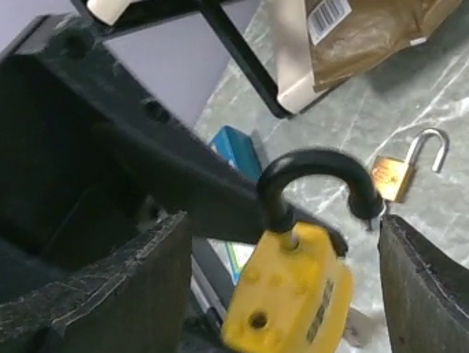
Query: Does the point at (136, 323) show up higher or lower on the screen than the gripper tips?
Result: lower
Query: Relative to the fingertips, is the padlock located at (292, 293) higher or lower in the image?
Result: lower
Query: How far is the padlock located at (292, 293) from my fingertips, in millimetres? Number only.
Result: 28
